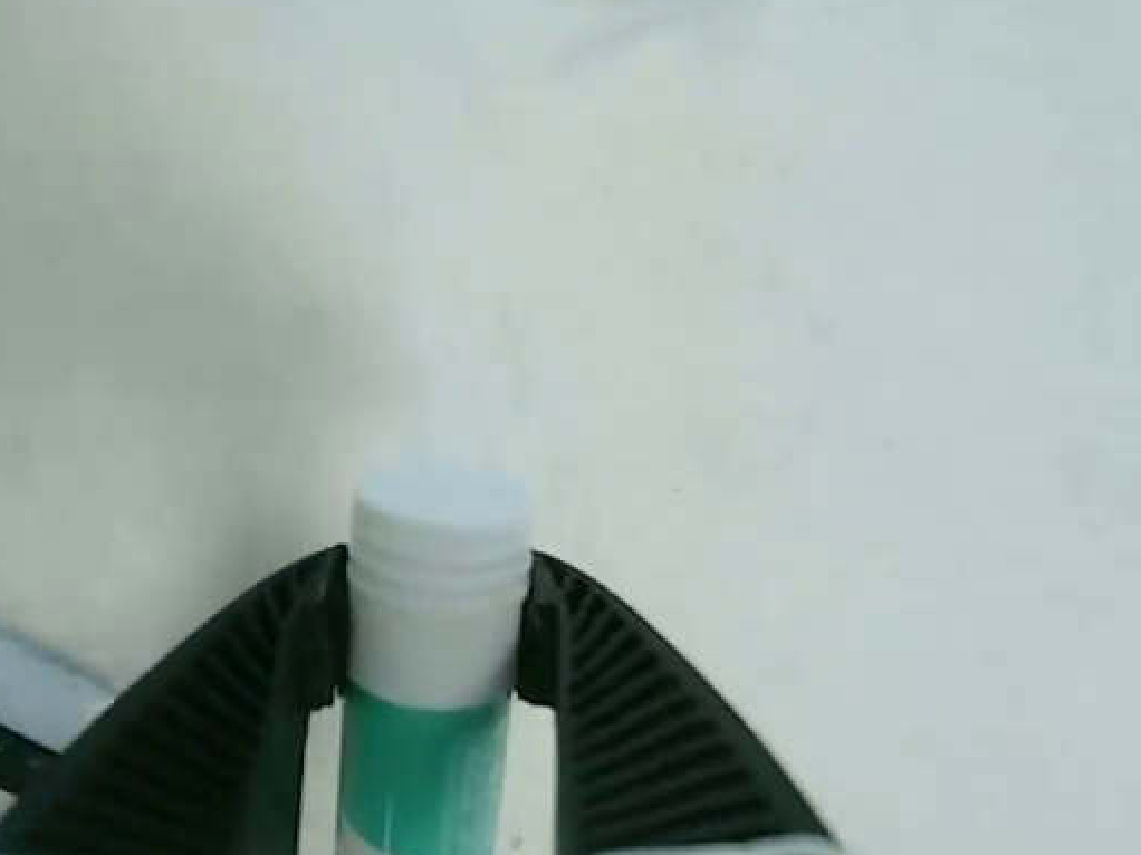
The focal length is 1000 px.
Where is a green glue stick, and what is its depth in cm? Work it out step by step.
Pixel: (438, 574)
Edge pixels: (343, 716), (506, 724)
Apparent size = √((506 − 343)² + (724 − 716)²) = 163 px
Actual size ≈ 2.1 cm
Depth = focal length × actual size ÷ apparent size = 1000 × 2.1 ÷ 163 = 12.9 cm
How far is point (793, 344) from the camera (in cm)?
18.1
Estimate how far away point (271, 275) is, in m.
0.173
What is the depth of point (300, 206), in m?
0.170
